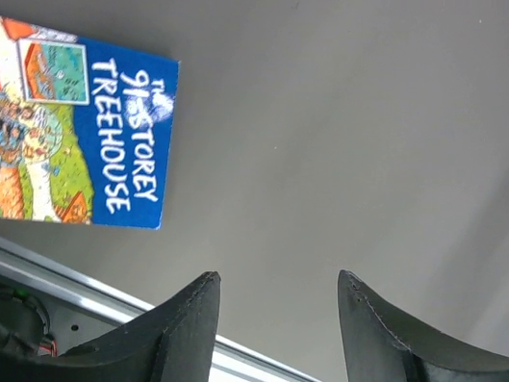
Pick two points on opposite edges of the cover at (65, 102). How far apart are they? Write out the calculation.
True size ≈ 13.0 cm
Edge pixels: (55, 221), (71, 35)
Size in pixels = √((71 - 55)² + (221 - 35)²) = 187 px
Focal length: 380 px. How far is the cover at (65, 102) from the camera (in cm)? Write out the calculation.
Distance = focal length × true size / size in pixels = 380 × 13.0 / 187 = 26.4 cm
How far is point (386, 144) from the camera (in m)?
0.40
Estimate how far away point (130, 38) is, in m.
0.28
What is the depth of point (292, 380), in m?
0.45
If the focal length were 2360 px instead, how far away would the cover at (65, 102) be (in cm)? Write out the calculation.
Distance = focal length × true size / size in pixels = 2360 × 13.0 / 187 = 164.1 cm
